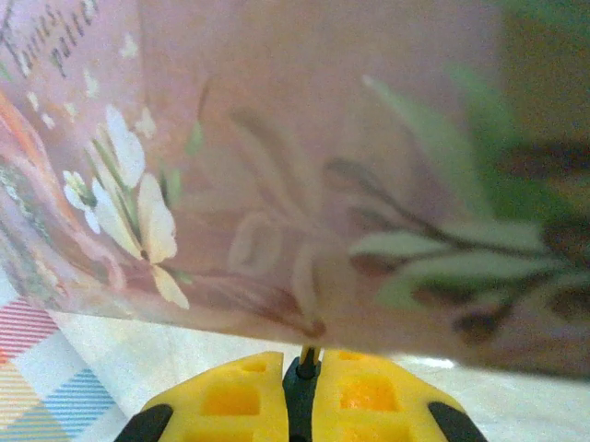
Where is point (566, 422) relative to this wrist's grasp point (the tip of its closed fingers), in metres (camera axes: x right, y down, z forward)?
(0.095, 0.035, 0.033)

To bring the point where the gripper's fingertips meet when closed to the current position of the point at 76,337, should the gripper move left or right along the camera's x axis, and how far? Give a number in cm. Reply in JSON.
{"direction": "left", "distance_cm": 34.1}

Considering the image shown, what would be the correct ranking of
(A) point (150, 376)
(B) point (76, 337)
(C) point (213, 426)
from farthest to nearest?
(B) point (76, 337) → (A) point (150, 376) → (C) point (213, 426)

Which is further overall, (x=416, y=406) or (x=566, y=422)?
(x=566, y=422)

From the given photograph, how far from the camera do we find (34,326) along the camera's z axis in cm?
64.9

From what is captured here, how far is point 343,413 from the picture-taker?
0.197 ft

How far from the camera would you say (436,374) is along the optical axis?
0.496ft

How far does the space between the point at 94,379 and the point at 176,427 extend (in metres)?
0.76

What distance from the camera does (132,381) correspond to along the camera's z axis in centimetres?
48.5

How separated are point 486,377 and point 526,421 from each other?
0.071ft

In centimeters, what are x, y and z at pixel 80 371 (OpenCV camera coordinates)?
(-38.9, 27.7, 66.5)

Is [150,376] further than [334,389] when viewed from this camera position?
Yes

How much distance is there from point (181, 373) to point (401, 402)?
0.33 metres

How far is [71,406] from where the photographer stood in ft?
2.10

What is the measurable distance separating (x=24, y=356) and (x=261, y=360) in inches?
29.18

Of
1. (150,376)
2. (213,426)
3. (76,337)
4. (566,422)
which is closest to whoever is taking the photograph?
(213,426)

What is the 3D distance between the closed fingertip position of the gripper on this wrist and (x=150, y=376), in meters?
0.39

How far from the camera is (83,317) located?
1.557ft

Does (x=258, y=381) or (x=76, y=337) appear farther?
(x=76, y=337)

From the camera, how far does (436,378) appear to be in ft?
0.50

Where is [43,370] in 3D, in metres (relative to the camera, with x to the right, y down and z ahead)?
(-0.437, 0.263, 0.634)

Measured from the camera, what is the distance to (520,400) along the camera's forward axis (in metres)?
0.13

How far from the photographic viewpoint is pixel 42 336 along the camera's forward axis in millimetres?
651

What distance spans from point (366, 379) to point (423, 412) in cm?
1.4

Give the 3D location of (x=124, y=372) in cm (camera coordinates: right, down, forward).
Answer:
(-22.4, 20.3, 48.5)

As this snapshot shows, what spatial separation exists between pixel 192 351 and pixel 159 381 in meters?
0.14

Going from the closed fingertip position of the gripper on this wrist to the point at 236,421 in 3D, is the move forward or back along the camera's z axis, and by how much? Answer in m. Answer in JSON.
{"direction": "back", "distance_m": 0.035}
